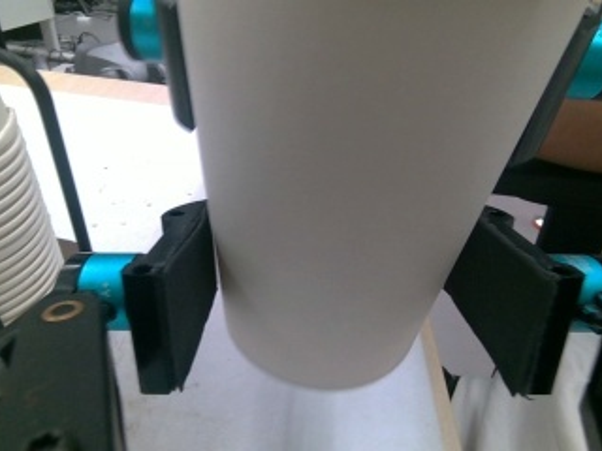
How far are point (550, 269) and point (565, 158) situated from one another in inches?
11.65

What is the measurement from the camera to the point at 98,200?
0.312 meters

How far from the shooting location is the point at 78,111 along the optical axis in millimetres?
435

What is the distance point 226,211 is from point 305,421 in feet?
0.498

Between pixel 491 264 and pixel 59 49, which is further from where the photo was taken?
pixel 59 49

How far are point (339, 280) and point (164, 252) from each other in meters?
0.035

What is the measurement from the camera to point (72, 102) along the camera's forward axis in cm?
45.1

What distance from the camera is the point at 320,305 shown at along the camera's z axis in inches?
3.27

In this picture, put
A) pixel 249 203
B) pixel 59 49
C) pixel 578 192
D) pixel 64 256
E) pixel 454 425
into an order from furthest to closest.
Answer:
pixel 59 49 > pixel 578 192 > pixel 64 256 > pixel 454 425 > pixel 249 203

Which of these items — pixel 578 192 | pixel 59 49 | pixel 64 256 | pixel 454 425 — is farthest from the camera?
pixel 59 49

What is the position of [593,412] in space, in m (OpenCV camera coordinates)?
(0.051, 0.033, 0.071)

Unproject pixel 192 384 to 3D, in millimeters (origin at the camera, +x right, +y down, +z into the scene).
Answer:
(-54, 79, 202)

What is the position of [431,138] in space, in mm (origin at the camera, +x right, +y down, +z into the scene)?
(19, -13, 59)

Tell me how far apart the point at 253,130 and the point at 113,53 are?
209.7 centimetres

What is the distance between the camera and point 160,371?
79 millimetres

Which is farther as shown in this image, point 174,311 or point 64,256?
point 64,256

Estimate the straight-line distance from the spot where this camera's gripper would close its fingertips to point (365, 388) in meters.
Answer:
0.128

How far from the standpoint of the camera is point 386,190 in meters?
0.065

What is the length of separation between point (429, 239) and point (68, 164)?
18.6cm

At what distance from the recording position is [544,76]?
61mm

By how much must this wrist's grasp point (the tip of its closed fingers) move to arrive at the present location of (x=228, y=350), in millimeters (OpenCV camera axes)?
(-47, 60, 107)

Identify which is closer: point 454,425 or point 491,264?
point 491,264

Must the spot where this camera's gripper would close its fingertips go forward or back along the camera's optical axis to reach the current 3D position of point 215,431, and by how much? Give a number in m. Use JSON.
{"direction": "forward", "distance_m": 0.072}

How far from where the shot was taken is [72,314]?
65 millimetres

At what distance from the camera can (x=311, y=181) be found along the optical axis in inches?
2.56

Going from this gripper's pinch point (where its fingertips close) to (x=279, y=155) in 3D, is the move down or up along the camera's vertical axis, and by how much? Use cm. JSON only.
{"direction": "up", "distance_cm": 1.8}
